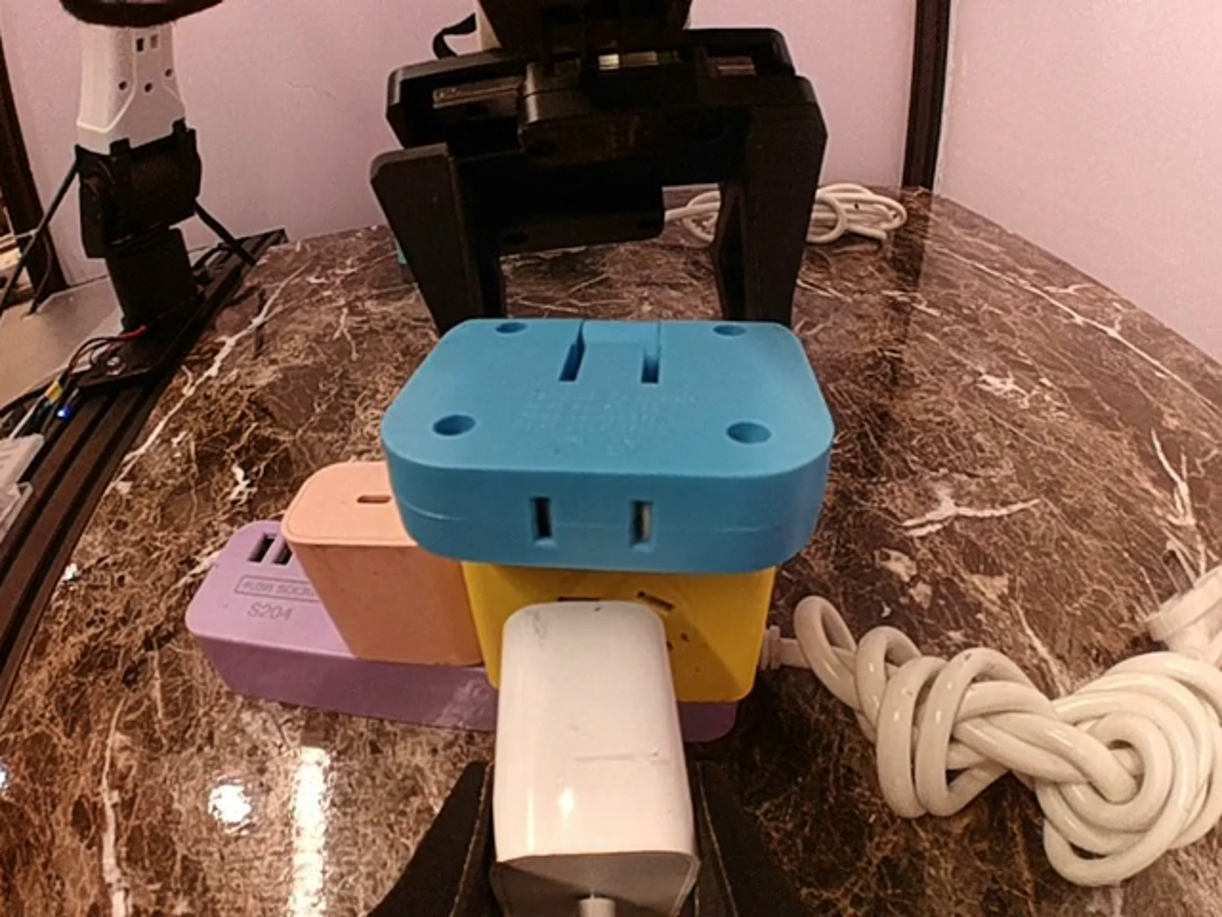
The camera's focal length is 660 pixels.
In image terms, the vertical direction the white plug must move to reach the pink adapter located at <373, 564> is up.
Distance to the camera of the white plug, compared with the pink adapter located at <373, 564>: closer.
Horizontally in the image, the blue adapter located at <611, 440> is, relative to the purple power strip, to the right.
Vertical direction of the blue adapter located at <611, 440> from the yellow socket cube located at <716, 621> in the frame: up
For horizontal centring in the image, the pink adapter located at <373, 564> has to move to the right.
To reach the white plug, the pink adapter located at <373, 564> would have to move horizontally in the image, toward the right.
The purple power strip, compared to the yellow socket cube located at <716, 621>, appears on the left side in the image.
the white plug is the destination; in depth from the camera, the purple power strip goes closer
